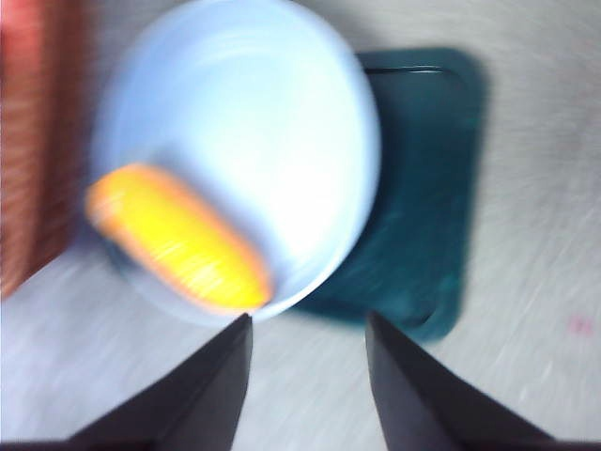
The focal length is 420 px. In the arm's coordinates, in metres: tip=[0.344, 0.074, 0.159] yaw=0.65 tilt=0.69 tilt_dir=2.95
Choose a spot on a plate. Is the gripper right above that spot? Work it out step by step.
Plate: at (254, 123)
Going straight down, the gripper lands at: (419, 303)
Gap right in the picture ≈ -0.100 m
Gap up in the picture ≈ 0.113 m
Picture right, in the arm's axes = (cos(yaw), sin(yaw)) = (cos(0.65), sin(0.65)) = (0.796, 0.605)
Picture up, in the arm's axes = (-sin(yaw), cos(yaw)) = (-0.605, 0.796)
Move = gap right * picture right + gap up * picture up = -0.100 * (0.796, 0.605) + 0.113 * (-0.605, 0.796) = (-0.148, 0.029) m
New position = tip + move = (0.344, 0.074) + (-0.148, 0.029) = (0.196, 0.103) m
Distance to move = sqrt((-0.148)^2 + 0.029^2) = 0.151 m
Lined up (within 0.02 m)? 0.151 >= 0.02, so no
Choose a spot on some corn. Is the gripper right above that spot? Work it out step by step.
Corn: at (179, 240)
Going straight down, the gripper lands at: (419, 303)
Gap right in the picture ≈ -0.127 m
Gap up in the picture ≈ 0.035 m
Picture right, in the arm's axes = (cos(yaw), sin(yaw)) = (cos(0.65), sin(0.65)) = (0.796, 0.605)
Picture up, in the arm's axes = (-sin(yaw), cos(yaw)) = (-0.605, 0.796)
Move = gap right * picture right + gap up * picture up = -0.127 * (0.796, 0.605) + 0.035 * (-0.605, 0.796) = (-0.122, -0.049) m
New position = tip + move = (0.344, 0.074) + (-0.122, -0.049) = (0.222, 0.025) m
Distance to move = sqrt((-0.122)^2 + (-0.049)^2) = 0.131 m
Lined up (within 0.02 m)? 0.131 >= 0.02, so no
